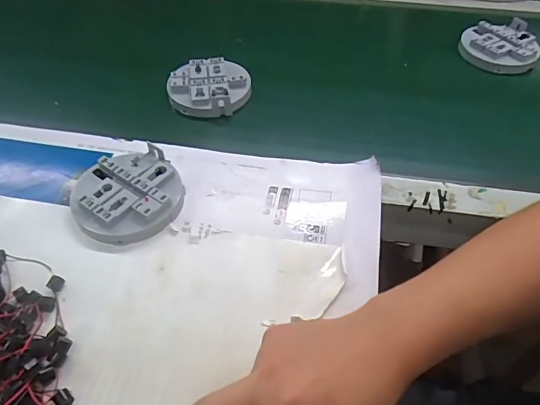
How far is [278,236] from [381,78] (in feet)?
0.984

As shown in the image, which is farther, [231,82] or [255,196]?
[231,82]

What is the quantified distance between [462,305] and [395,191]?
18.1 centimetres

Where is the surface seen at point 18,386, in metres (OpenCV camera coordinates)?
(-0.171, 0.125, 0.303)

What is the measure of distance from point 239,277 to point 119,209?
12.6 cm

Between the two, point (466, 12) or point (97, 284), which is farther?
point (466, 12)

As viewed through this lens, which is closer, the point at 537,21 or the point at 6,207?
the point at 6,207

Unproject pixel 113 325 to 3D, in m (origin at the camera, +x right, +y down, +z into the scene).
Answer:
(-0.124, 0.098, 0.354)

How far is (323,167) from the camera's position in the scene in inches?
18.21

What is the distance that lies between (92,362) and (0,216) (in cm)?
18.7

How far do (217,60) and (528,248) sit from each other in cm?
41.8

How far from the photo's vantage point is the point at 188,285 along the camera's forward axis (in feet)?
1.242

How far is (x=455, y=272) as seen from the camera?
31.3 centimetres

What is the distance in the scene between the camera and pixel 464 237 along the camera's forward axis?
1.483ft

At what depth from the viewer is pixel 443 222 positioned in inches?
17.39

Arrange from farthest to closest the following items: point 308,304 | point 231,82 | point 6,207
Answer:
point 231,82
point 6,207
point 308,304

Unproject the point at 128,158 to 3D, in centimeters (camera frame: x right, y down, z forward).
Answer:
(-14.3, -4.4, 45.0)

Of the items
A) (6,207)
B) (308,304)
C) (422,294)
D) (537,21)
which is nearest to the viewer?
(422,294)

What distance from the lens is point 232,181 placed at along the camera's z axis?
45.4 centimetres

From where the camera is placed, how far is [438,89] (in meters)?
0.579

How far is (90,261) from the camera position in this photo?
395mm

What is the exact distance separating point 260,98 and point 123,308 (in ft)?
1.058

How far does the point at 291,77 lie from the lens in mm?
630
